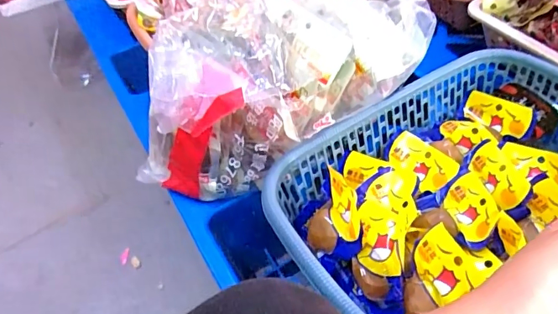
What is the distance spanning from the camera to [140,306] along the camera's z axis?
63.6cm

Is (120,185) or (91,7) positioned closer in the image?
(120,185)

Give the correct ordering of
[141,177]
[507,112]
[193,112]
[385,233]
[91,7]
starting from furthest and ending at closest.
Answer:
[91,7] → [141,177] → [507,112] → [193,112] → [385,233]

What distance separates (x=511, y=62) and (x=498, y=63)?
0.014m

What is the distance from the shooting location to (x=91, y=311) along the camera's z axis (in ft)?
2.172

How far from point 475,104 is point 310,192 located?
0.719 feet

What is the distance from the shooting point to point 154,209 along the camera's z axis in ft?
2.272

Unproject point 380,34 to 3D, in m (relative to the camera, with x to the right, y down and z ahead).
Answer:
(0.120, -0.144, 0.545)

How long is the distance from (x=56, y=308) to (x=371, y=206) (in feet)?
1.654

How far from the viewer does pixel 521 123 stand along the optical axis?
47.6cm

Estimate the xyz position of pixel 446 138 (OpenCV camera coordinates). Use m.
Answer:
(0.181, -0.020, 0.491)

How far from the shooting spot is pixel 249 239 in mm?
592

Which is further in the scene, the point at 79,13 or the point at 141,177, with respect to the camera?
the point at 79,13

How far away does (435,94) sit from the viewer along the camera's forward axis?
1.657 ft

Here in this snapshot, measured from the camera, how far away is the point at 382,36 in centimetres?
54.5

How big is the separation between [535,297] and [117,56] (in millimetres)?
789

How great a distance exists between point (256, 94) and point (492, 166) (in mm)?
238

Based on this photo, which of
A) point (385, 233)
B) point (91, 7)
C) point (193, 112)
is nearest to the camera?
point (385, 233)

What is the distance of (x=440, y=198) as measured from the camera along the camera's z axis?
1.490 feet

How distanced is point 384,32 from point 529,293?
1.328 feet

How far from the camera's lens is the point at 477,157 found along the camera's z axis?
0.459 m

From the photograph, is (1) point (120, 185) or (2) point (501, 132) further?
(1) point (120, 185)

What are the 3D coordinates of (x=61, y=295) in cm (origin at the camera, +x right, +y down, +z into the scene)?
(-29.8, 19.3, 68.4)
